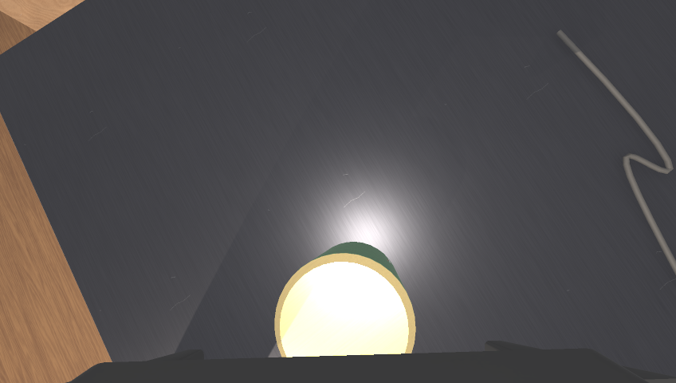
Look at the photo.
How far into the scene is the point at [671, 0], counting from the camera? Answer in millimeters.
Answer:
273
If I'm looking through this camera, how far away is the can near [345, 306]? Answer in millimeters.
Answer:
170
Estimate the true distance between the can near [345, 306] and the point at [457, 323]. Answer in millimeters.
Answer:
143
